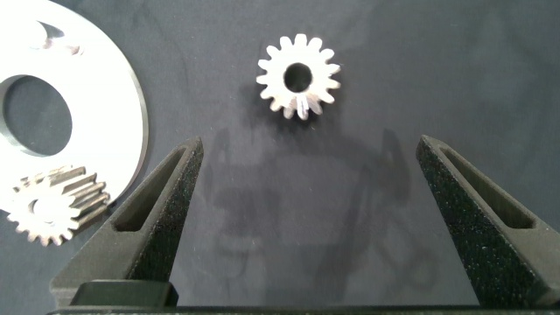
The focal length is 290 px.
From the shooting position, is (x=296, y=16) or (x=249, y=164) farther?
(x=249, y=164)

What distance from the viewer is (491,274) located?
0.261ft

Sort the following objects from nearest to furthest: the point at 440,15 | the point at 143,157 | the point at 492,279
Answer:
the point at 492,279
the point at 440,15
the point at 143,157

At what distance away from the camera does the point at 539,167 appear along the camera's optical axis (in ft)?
0.575

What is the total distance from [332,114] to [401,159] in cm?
5.2

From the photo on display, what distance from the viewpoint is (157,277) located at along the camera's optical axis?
0.082 m

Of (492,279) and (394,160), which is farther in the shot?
(394,160)

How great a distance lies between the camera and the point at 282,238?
19.4cm

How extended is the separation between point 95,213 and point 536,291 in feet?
0.675

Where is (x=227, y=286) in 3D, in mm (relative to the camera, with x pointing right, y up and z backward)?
(-41, -93, -205)

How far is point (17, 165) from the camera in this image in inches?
7.10

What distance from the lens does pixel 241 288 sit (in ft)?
0.673

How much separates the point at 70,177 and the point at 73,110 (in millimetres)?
40

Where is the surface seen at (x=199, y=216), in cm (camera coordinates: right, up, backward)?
(-5.7, -4.0, -19.3)

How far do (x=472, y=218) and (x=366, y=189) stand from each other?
0.317 ft

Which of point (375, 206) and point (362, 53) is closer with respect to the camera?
point (362, 53)

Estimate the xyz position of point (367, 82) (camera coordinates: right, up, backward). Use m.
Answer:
(0.049, 0.044, -0.167)

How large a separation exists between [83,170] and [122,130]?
3.7 cm

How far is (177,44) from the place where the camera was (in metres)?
0.167

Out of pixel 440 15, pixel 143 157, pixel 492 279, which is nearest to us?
pixel 492 279

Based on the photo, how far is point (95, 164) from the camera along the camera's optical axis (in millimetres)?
179

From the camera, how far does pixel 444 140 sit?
17.3 centimetres

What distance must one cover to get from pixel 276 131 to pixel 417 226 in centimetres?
11.2
